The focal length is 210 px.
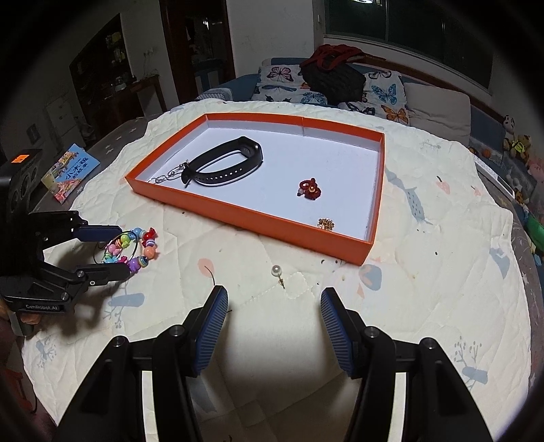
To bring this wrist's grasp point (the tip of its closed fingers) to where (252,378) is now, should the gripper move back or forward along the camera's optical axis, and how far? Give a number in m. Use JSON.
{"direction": "back", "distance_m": 0.022}

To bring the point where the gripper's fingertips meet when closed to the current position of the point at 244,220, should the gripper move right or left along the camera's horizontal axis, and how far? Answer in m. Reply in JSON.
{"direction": "left", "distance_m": 0.025}

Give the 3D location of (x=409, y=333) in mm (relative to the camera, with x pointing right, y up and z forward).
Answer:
(97, -70, 113)

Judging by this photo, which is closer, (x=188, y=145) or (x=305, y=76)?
(x=188, y=145)

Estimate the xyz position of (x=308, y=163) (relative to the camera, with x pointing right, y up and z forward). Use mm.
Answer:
(43, 85, 235)

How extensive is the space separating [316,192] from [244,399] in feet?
0.60

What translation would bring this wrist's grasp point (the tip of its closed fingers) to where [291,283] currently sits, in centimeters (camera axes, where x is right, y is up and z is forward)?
(1.3, 0.1, 1.8)

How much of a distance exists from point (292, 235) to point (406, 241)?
106 millimetres

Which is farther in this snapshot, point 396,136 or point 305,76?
point 305,76

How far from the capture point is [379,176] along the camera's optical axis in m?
0.19

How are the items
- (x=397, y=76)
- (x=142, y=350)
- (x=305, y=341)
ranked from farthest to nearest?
(x=397, y=76), (x=305, y=341), (x=142, y=350)

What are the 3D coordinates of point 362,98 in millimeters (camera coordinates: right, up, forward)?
(636, 969, 1158)

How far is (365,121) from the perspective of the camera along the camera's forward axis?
0.33m

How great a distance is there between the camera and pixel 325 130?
0.26m

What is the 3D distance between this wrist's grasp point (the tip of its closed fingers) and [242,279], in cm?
3.4

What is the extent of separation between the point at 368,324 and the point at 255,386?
84 mm

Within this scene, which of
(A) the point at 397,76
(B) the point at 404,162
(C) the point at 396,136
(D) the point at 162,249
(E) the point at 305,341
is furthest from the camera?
(A) the point at 397,76

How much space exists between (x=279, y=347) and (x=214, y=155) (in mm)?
231

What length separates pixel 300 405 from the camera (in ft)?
0.31

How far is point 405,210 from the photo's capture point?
0.18 meters

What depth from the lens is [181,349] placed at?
0.07 metres

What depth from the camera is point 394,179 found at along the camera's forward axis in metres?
0.21

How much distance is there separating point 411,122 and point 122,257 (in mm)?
1747

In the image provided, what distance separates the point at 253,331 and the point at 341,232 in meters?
0.11

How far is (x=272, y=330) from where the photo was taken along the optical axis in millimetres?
127

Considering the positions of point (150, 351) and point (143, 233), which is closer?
point (150, 351)

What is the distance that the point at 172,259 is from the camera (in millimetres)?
171
